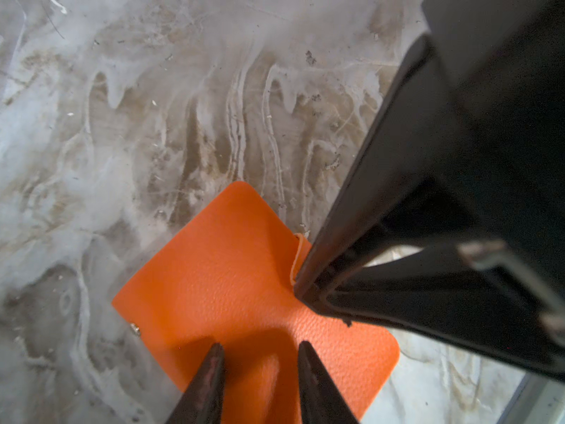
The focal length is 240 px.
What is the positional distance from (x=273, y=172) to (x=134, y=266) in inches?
3.20

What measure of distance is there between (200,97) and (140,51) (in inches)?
1.62

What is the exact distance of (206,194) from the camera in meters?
0.119

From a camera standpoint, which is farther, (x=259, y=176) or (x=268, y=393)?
(x=259, y=176)

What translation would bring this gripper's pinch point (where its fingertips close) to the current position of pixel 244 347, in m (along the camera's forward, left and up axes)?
(0.003, 0.007, 0.003)

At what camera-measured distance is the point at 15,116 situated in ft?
0.351

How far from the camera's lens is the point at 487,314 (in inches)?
2.43

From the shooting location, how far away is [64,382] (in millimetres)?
88

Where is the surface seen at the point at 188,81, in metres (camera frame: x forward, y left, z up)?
(0.132, 0.053, 0.067)

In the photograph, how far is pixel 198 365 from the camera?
9.0cm

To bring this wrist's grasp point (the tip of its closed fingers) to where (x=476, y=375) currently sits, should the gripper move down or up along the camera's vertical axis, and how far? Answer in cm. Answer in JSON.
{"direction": "down", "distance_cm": 2.5}

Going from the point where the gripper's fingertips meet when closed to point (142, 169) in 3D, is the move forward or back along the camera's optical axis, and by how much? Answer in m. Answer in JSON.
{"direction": "forward", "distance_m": 0.024}

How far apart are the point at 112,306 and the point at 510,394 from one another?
201 millimetres

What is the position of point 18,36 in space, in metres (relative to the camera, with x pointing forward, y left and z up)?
(0.116, 0.137, 0.086)

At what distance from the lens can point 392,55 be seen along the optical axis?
16.9 cm

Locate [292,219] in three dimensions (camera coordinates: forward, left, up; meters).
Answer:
(0.127, -0.005, -0.004)

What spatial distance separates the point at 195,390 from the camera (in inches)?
2.62

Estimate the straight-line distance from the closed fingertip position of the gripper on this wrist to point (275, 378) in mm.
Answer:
10

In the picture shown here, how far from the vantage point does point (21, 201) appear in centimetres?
9.9

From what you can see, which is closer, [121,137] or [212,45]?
[121,137]

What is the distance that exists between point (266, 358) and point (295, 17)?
183 millimetres

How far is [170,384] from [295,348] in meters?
0.057

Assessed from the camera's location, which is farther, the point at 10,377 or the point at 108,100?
the point at 108,100

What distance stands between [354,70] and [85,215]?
0.170 meters

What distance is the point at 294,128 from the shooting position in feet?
0.459
